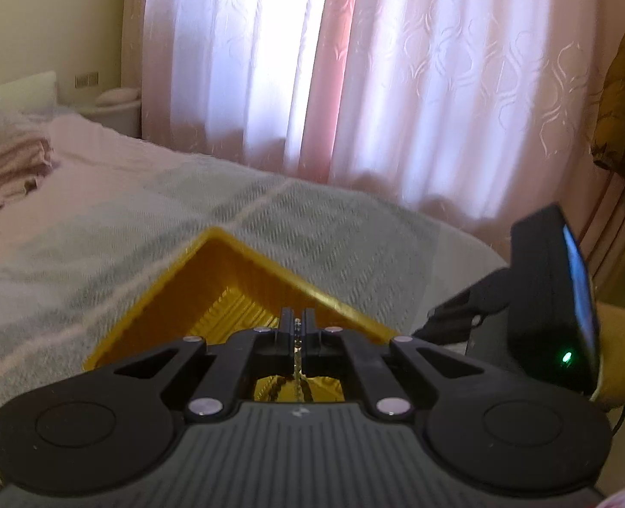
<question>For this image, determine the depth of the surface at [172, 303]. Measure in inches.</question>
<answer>11.6in</answer>
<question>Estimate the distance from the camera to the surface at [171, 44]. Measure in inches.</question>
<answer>50.1in</answer>
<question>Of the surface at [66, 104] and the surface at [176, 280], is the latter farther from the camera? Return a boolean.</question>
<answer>false</answer>
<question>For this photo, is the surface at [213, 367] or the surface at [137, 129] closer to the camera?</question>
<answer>the surface at [213, 367]</answer>
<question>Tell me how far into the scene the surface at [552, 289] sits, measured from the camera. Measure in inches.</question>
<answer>4.3in</answer>
